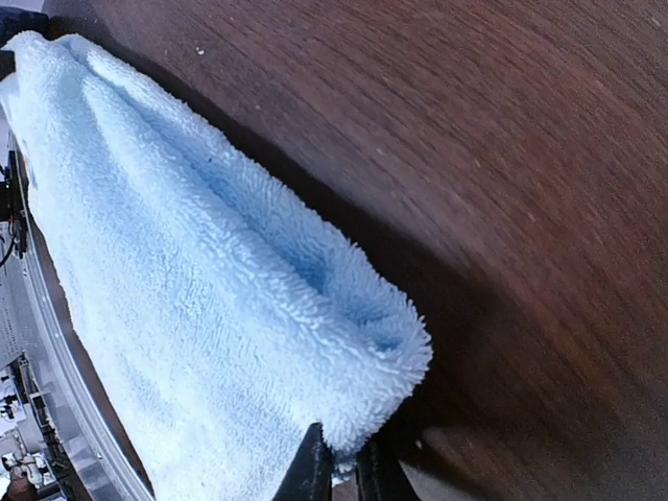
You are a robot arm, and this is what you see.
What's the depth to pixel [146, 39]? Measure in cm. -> Somewhere near 13.5 cm.
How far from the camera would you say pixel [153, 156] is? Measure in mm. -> Approximately 109 mm.
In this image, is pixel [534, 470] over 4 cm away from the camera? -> yes
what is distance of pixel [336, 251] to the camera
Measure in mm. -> The camera is 88 mm from pixel [336, 251].
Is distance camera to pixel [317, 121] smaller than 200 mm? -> yes
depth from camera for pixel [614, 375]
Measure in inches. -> Its depth is about 2.3 in.
